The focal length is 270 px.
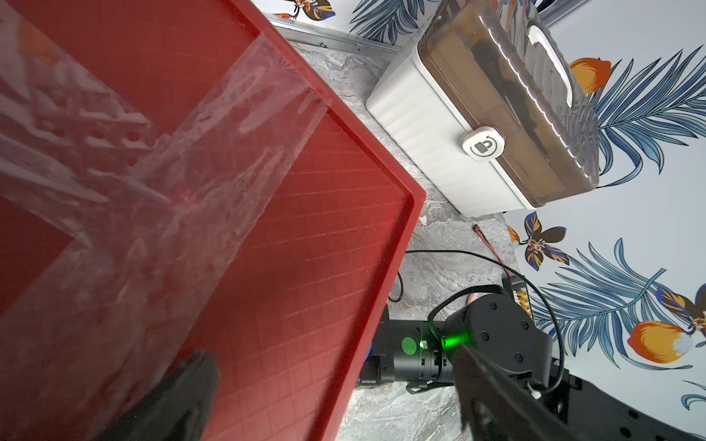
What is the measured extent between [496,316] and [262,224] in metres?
0.226

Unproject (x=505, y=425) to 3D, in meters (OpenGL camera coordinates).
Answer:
(0.042, -0.053, -0.079)

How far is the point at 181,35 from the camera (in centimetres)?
12.2

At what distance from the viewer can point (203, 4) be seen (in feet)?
0.434

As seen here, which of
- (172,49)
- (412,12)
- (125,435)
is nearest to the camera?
(125,435)

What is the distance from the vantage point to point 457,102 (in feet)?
1.283

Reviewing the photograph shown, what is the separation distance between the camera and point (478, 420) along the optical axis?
91 millimetres

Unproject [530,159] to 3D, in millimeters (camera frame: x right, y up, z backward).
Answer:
(261, 85, -415)

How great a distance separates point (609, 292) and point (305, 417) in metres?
0.762

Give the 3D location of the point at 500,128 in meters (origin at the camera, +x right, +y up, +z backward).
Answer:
(0.209, 0.124, -0.397)

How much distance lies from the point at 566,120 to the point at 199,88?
18.54 inches

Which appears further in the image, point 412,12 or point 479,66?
point 412,12

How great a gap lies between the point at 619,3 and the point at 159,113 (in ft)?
2.623

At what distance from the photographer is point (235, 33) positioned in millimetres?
139

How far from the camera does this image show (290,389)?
0.426 feet

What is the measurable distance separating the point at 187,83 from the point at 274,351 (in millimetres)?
125

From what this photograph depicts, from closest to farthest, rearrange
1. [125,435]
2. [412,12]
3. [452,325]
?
1. [125,435]
2. [452,325]
3. [412,12]

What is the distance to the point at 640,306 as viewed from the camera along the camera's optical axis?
591mm

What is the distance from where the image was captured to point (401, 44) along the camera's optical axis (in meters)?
0.557

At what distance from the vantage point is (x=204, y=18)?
0.428ft

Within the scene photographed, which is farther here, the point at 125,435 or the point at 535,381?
the point at 535,381

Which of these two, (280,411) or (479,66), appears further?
(479,66)

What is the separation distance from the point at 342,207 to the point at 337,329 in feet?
0.215
